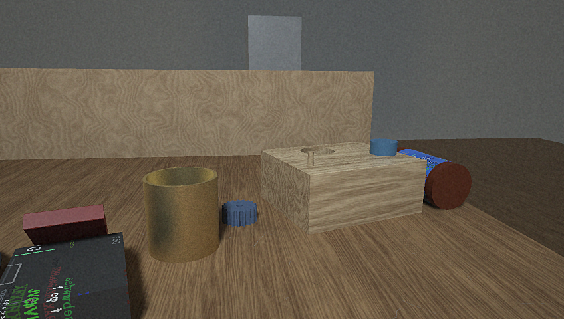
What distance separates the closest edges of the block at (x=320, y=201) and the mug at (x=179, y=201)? Approx. 9 cm
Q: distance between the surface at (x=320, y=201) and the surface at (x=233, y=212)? Approx. 11 cm
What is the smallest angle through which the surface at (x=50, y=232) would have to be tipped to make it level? Approx. 43 deg
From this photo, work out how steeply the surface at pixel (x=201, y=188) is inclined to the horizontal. Approx. 90 deg
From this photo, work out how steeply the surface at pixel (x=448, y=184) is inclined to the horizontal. Approx. 90 deg
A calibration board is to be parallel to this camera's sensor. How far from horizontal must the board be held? Approx. 77 deg
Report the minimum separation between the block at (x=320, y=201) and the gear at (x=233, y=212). Approx. 4 cm
